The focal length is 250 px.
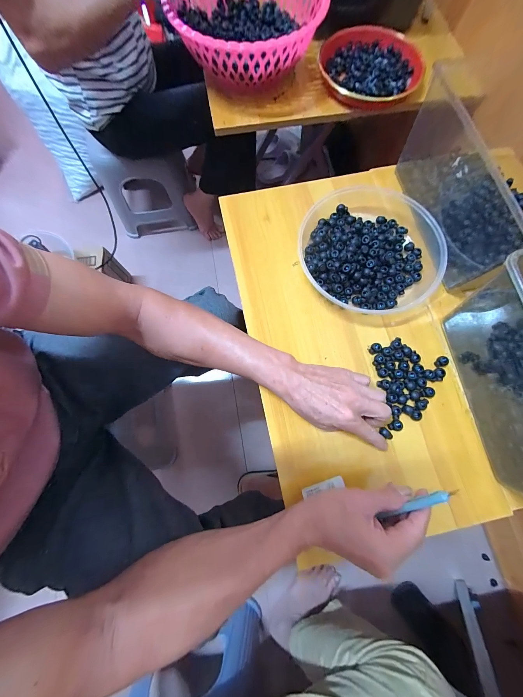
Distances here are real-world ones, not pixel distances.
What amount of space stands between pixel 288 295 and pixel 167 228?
816mm

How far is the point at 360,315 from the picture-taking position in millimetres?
403

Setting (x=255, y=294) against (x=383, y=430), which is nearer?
(x=383, y=430)

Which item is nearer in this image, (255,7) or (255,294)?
(255,294)

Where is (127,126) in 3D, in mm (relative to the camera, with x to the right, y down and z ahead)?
(-397, -658, 732)

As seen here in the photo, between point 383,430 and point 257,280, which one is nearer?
point 383,430

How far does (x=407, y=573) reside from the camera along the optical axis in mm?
783

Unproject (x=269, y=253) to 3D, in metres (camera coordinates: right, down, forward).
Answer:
(0.014, -0.167, 0.436)

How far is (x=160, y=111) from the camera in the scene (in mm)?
664

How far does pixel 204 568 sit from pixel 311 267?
0.419m

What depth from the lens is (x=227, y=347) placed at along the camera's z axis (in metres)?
0.324

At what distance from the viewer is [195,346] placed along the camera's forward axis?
0.325 m

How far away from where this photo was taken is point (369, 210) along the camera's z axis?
1.484 feet

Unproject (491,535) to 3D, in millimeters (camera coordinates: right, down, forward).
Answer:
(743, 606, 801)

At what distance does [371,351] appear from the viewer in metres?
0.383

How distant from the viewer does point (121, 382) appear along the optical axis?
44.6 centimetres

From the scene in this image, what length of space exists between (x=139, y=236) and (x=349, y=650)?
131.9 cm

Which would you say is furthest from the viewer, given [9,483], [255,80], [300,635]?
[300,635]

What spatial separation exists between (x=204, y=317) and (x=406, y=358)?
0.307 meters

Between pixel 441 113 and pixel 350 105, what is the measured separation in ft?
0.668

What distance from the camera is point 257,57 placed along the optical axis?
1.427 ft

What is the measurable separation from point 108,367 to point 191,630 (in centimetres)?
36.5

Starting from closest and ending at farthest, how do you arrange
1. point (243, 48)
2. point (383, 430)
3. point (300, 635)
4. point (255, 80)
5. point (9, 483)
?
point (9, 483)
point (383, 430)
point (243, 48)
point (255, 80)
point (300, 635)
